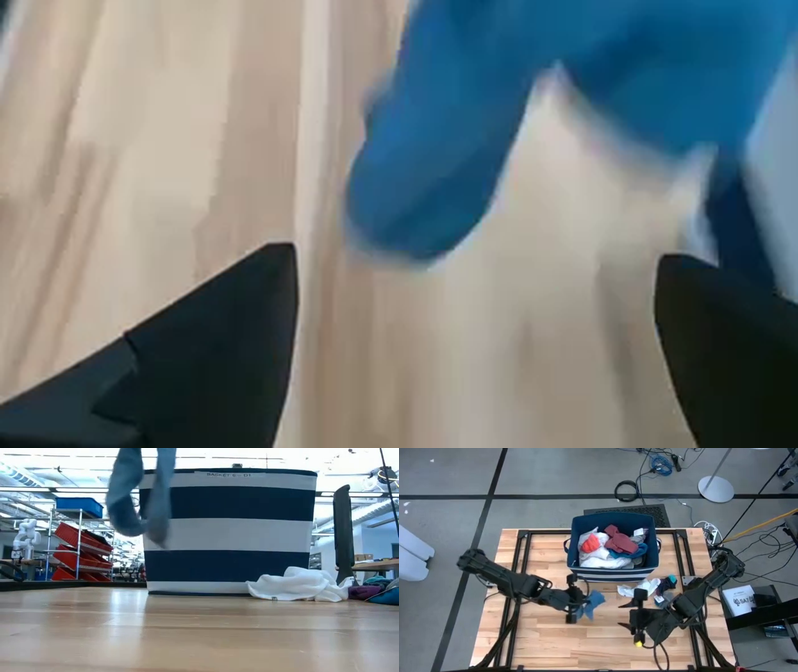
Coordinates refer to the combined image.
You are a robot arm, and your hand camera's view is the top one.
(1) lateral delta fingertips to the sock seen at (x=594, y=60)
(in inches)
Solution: right by 1.5
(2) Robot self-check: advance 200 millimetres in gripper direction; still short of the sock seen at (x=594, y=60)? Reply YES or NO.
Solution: NO
